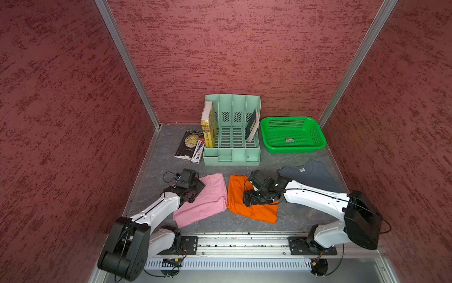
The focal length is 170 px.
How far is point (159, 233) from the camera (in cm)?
60.3
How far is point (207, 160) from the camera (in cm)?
98.0
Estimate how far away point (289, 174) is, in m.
0.970
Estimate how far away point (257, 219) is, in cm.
82.7
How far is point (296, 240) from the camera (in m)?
0.751
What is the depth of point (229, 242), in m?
0.767
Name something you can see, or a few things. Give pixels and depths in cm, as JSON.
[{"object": "green plastic basket", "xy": [280, 135], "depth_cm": 117.1}, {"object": "yellow book", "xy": [209, 126], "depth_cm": 91.0}, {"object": "black book with gold emblem", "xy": [186, 149], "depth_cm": 106.8}, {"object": "white red blue booklet", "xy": [198, 150], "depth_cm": 104.8}, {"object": "thin book in organizer", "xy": [253, 126], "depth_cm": 102.9}, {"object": "mint green file organizer", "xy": [238, 127], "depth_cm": 120.5}]
